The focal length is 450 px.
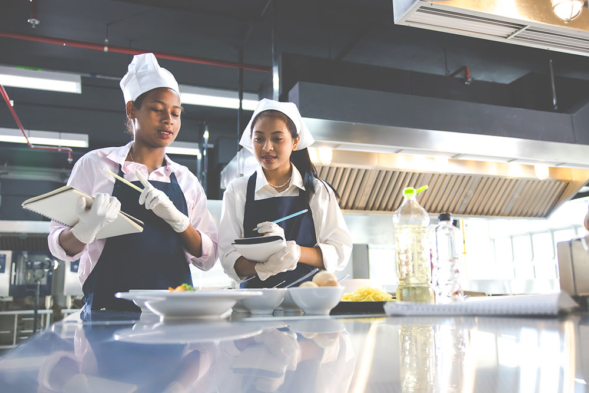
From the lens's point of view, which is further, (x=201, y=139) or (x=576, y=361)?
(x=201, y=139)

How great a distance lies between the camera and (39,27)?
4465 mm

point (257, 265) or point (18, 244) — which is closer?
point (257, 265)

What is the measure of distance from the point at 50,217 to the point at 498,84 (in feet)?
13.4

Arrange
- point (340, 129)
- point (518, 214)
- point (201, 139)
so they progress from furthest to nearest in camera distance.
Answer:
1. point (201, 139)
2. point (518, 214)
3. point (340, 129)

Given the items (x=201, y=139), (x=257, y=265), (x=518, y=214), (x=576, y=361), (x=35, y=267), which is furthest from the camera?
(x=35, y=267)

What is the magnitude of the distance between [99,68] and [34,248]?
4.88 m

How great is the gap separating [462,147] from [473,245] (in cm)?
915

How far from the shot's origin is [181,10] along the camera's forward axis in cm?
415

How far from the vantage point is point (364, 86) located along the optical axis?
3686 millimetres

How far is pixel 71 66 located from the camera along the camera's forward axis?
17.7ft

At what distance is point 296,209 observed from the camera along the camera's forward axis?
1869 millimetres

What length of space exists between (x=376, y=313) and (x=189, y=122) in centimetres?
641

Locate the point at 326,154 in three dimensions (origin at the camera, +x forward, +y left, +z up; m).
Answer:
(3.39, -0.24, 0.31)

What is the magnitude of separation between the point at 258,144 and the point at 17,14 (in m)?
3.71

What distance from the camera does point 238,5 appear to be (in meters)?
4.06

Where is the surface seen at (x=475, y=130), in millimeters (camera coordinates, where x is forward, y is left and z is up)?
(3227, -1285, 468)

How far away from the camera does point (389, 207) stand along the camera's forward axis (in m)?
4.38

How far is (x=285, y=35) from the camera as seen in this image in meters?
4.59

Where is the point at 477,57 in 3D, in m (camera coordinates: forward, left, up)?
(5.02, -2.03, 1.53)

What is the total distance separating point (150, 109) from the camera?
1.76 metres

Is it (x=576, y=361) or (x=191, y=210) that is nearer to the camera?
(x=576, y=361)

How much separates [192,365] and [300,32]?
447 centimetres
